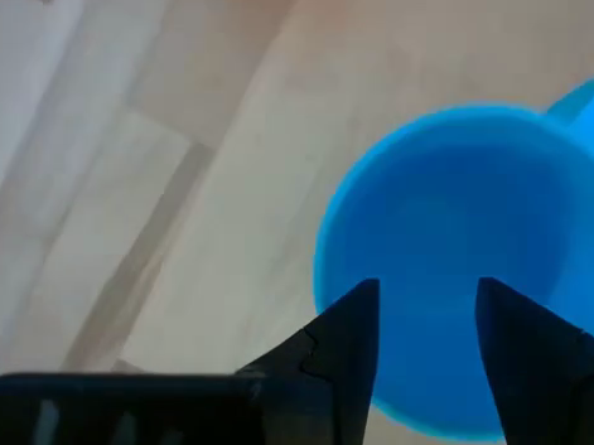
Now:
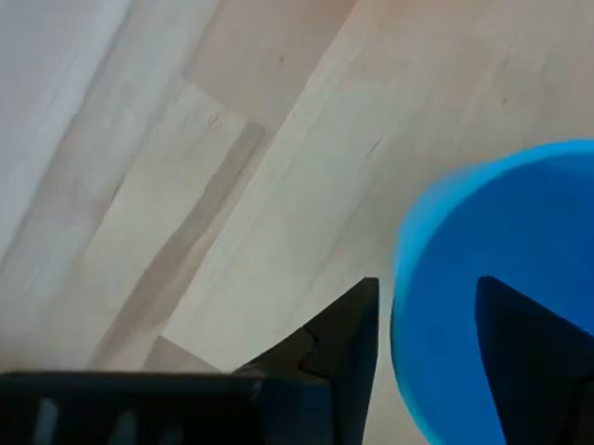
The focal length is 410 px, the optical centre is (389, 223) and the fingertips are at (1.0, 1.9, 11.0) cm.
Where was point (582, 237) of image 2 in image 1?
[500, 210]
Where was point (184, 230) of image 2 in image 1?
[136, 251]
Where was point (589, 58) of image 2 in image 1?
[497, 55]
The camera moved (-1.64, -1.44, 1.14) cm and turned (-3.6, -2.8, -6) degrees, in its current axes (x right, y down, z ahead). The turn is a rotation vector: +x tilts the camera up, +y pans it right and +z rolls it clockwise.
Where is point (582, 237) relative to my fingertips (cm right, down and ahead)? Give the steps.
Match in image 1: (500, 210)
Lens distortion: small
Without the rotation = (500, 210) rotated by (3.6, 2.8, 6) degrees = (524, 197)
Parallax in x = 524 - 582 = -58 px
Pixels from centre = 524 - 389 = 135 px
Depth = (focal length * move right - pixels from centre * move ahead) / parallax = (410 * (-1.64) - 135 * 1.14) / (-58) = (-672.4 - 153.9) / (-58) = -826.3 / (-58) = 14.2 cm
Right of the camera = (x - centre x) * depth / focal length = (582 - 389) * 14.2 / 410 = 6.7 cm
Down from the camera = (y - centre y) * depth / focal length = (237 - 223) * 14.2 / 410 = 0.5 cm
From the fingertips = (right, down, depth) - fingertips = (6.7, 0.5, 14.2) - (1.0, 1.9, 11.0) = (5.7, -1.4, 3.2) cm
Between the fingers? no
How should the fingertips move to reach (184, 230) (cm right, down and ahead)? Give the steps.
Match in image 1: (136, 251)
Lens distortion: small
Without the rotation = (136, 251) rotated by (3.6, 2.8, 6) degrees = (163, 200)
Parallax in y = 200 - 230 = -30 px
Pixels from centre = 200 - 223 = -23 px
Depth = (focal length * move down - pixels from centre * move ahead) / parallax = (410 * (-1.44) - (-23) * 1.14) / (-30) = (-590.4 - (-26.22)) / (-30) = -564.18 / (-30) = 18.8 cm
Right of the camera = (x - centre x) * depth / focal length = (184 - 389) * 18.8 / 410 = -9.4 cm
Down from the camera = (y - centre y) * depth / focal length = (230 - 223) * 18.8 / 410 = 0.3 cm
From the fingertips = (right, down, depth) - fingertips = (-9.4, 0.3, 18.8) - (1.0, 1.9, 11.0) = (-10.4, -1.6, 7.8) cm
Between the fingers? no
